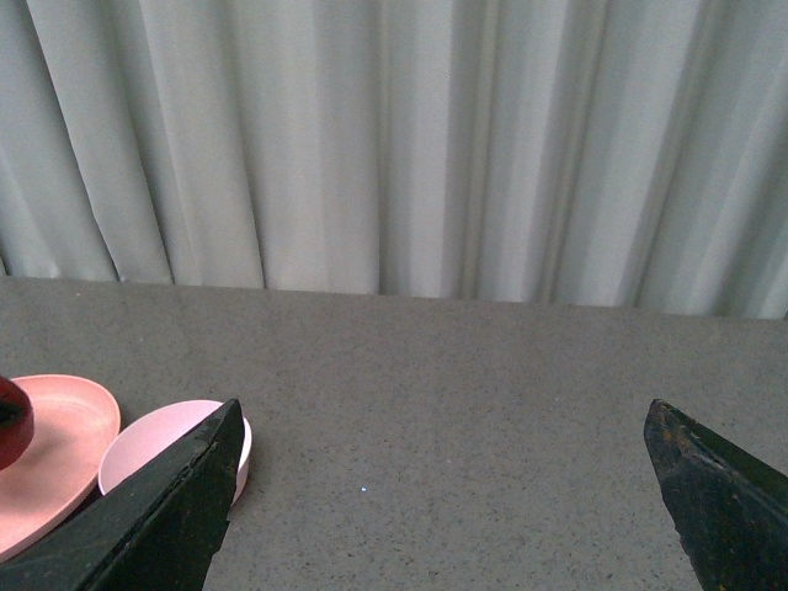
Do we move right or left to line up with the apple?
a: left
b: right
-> a
